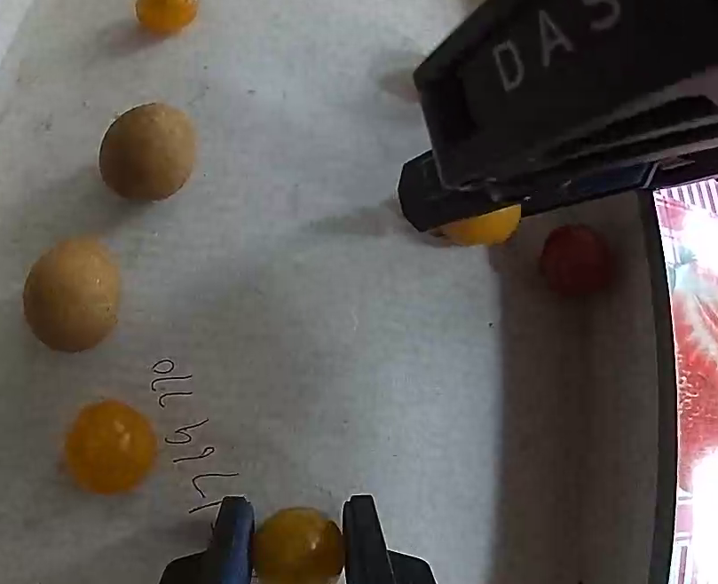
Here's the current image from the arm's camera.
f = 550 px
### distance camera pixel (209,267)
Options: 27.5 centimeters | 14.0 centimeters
14.0 centimeters

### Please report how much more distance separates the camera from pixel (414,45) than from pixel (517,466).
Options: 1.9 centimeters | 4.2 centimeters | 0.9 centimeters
4.2 centimeters

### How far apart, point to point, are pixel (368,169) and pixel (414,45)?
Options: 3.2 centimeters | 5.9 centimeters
5.9 centimeters

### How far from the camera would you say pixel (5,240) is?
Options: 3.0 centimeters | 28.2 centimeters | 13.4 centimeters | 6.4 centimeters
13.4 centimeters

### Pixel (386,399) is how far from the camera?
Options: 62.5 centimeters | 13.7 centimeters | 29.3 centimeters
13.7 centimeters

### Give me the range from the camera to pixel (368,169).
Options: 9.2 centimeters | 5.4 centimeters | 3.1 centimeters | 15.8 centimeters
15.8 centimeters

